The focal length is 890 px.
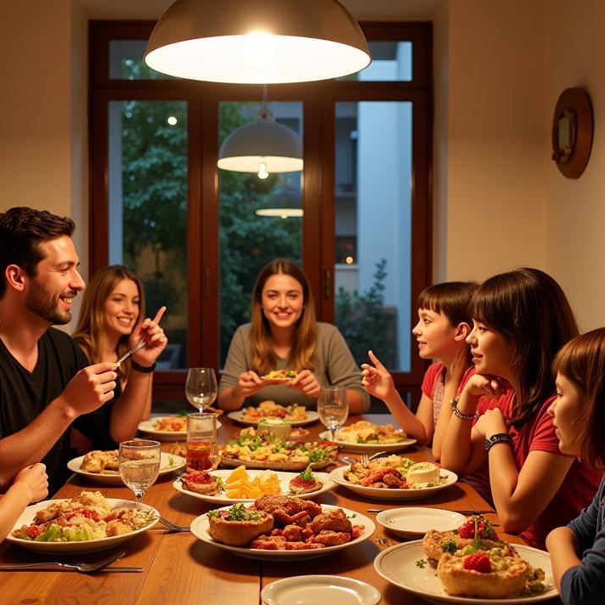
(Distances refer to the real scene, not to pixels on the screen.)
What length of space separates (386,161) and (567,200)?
1.10 metres

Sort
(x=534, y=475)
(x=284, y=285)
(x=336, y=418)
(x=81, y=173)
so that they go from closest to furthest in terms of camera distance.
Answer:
(x=534, y=475), (x=336, y=418), (x=284, y=285), (x=81, y=173)

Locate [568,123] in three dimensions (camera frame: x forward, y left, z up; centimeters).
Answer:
(421, -122, 82)

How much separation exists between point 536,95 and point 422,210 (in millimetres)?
833

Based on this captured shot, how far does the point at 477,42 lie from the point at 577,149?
34.8 inches

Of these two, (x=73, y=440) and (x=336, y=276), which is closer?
(x=73, y=440)

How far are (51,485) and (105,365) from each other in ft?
2.02

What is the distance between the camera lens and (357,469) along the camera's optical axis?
2201 millimetres

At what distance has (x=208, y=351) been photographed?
496cm

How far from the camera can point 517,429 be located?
6.96 ft

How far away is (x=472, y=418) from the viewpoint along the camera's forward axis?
2.35 metres

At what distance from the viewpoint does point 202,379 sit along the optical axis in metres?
2.85

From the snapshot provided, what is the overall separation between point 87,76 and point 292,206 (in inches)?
52.4

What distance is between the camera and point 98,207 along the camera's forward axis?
4940 mm

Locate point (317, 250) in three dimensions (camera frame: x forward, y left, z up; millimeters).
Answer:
(5025, -82, 291)

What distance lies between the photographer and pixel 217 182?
500 cm

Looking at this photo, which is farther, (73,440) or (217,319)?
(217,319)

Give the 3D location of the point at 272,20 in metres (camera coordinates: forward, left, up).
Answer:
(1.93, 0.07, 0.60)

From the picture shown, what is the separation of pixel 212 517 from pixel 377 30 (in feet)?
12.7

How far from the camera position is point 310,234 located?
16.5ft

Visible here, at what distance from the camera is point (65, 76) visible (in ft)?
15.1

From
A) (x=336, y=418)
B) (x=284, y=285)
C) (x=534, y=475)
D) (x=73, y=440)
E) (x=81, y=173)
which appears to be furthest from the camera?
(x=81, y=173)
